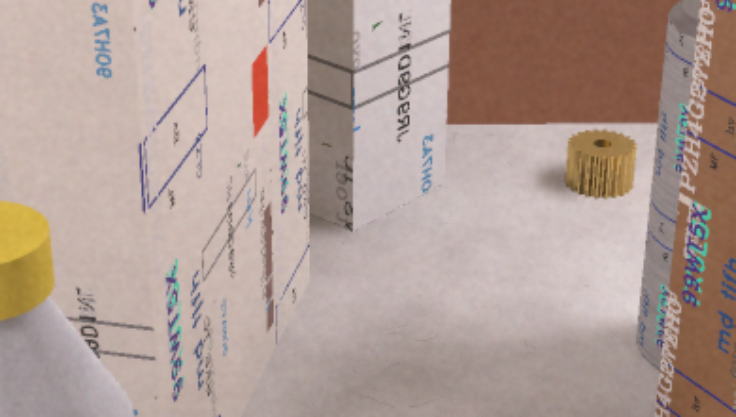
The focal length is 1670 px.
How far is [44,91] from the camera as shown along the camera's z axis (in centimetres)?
43.7

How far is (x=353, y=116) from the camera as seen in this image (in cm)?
66.5

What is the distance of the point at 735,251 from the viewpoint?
50.5 cm

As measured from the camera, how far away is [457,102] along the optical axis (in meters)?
2.93

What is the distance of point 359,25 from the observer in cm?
65.0

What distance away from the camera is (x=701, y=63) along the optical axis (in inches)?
19.63
